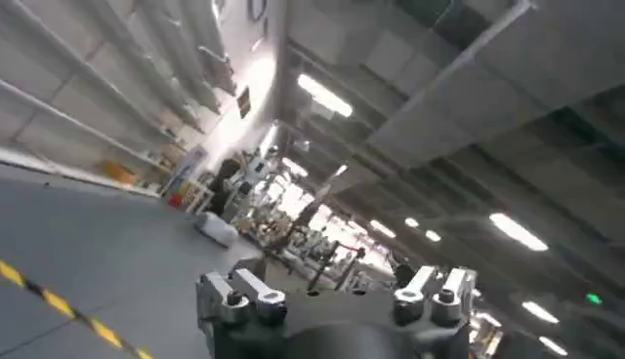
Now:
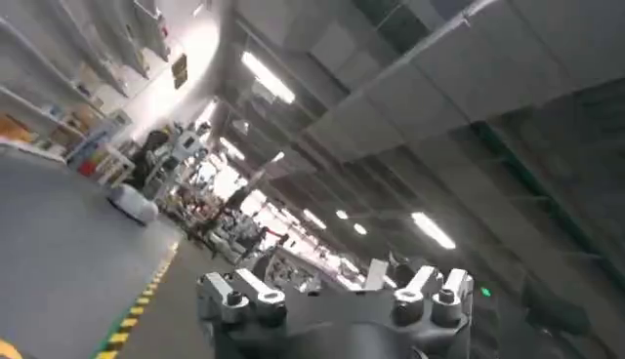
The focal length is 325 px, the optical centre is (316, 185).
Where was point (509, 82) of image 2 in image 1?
[594, 61]
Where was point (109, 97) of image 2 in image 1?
[190, 135]
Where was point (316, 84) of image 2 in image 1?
[374, 94]
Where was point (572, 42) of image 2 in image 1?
out of view
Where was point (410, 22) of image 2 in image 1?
[470, 15]
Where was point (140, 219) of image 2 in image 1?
[222, 243]
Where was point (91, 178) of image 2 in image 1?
[180, 208]
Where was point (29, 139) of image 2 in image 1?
[133, 181]
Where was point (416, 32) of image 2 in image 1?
[478, 25]
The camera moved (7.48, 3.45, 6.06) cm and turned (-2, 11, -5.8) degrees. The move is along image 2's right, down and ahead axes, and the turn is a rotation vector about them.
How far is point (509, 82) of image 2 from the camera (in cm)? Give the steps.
Same point in image 1: (594, 61)
Lens distortion: small
Corrected for the turn = (594, 61) rotated by (2, -11, 5.8) degrees = (512, 88)
Disparity in y = 88 - 82 = 6 px, too small to triangulate
Depth ≈ 285.2 cm
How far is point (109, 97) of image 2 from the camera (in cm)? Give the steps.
Same point in image 1: (190, 135)
Lens distortion: small
Corrected for the turn = (190, 135) rotated by (2, -11, 5.8) degrees = (118, 100)
Disparity in x = 118 - 109 = 9 px, too small to triangulate
Depth ≈ 397.2 cm
